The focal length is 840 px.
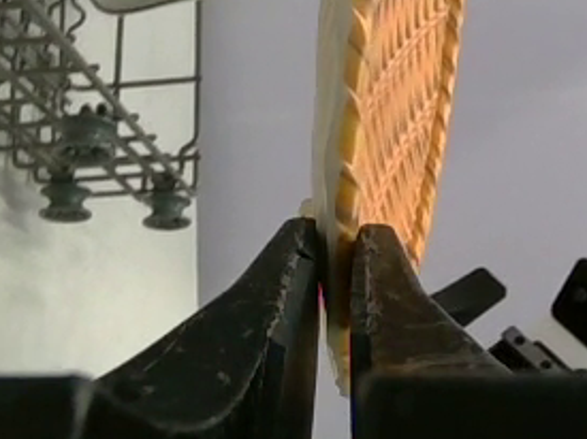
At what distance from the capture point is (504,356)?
442 mm

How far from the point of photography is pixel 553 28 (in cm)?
96.3

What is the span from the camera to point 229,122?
0.994 meters

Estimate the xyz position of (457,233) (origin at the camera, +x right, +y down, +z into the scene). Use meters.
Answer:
(0.185, 0.015, 0.931)

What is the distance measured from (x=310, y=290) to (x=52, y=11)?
0.487m

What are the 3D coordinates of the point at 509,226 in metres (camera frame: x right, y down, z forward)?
(0.242, 0.008, 0.924)

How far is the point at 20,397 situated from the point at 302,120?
0.957 metres

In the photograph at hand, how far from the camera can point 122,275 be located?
0.682 metres

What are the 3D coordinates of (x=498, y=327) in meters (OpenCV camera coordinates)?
(0.222, 0.115, 0.899)

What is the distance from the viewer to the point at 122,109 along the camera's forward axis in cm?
41.3

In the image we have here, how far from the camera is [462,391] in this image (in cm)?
3.4

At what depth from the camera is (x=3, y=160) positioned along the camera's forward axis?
1.611 feet

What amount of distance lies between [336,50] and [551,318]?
0.365m

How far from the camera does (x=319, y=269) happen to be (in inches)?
5.09

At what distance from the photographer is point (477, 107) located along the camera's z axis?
3.141ft
